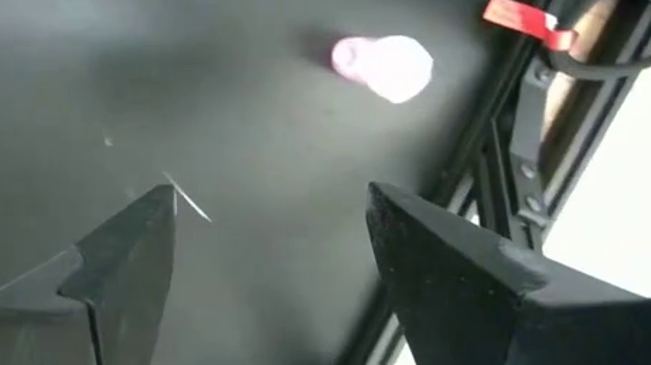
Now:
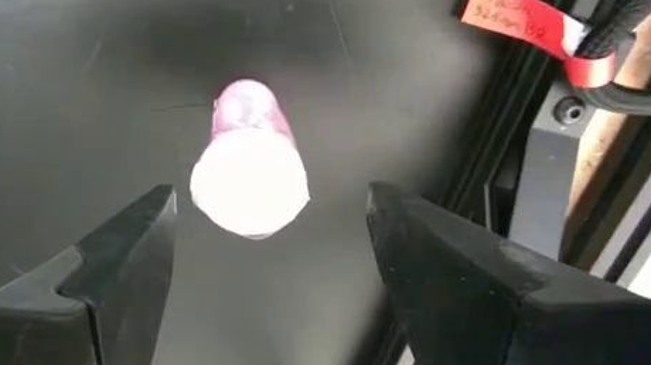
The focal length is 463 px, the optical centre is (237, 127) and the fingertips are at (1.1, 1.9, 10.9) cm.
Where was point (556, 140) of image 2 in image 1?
[536, 89]
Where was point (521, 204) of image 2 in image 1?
[516, 133]
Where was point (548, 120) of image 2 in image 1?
[531, 78]
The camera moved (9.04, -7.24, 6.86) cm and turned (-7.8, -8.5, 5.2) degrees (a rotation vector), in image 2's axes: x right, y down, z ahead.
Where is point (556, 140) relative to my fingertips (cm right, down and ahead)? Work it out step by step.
Match in image 1: (536, 89)
Lens distortion: small
Without the rotation = (536, 89) rotated by (7.8, 8.5, -5.2) degrees = (646, -19)
Shift in y = -19 - 140 = -159 px
Pixels from centre = -19 - 127 = -146 px
Depth = (focal length · move down - pixels from centre · move ahead) / shift = (463 · (-7.24) - (-146) · 6.86) / (-159) = (-3352.12 - (-1001.56)) / (-159) = -2350.56 / (-159) = 14.8 cm
Right of the camera ≈ 10.4 cm
Down from the camera ≈ 0.4 cm
From the fingertips = (right, down, depth) - fingertips = (10.4, 0.4, 14.8) - (1.1, 1.9, 10.9) = (9.3, -1.5, 3.9) cm
Would closing now pinch that exact spot? no
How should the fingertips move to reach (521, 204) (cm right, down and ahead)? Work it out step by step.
Match in image 1: (516, 133)
Lens distortion: small
Without the rotation = (516, 133) rotated by (7.8, 8.5, -5.2) degrees = (620, 35)
Shift in y = 35 - 204 = -169 px
Pixels from centre = 35 - 127 = -92 px
Depth = (focal length · move down - pixels from centre · move ahead) / shift = (463 · (-7.24) - (-92) · 6.86) / (-169) = (-3352.12 - (-631.12)) / (-169) = -2721 / (-169) = 16.1 cm
Right of the camera = (x - centre x) · depth / focal length = (521 - 237) · 16.1 / 463 = 9.9 cm
Down from the camera = (y - centre y) · depth / focal length = (204 - 127) · 16.1 / 463 = 2.7 cm
From the fingertips = (right, down, depth) - fingertips = (9.9, 2.7, 16.1) - (1.1, 1.9, 10.9) = (8.8, 0.8, 5.2) cm
Would closing now pinch that exact spot? no
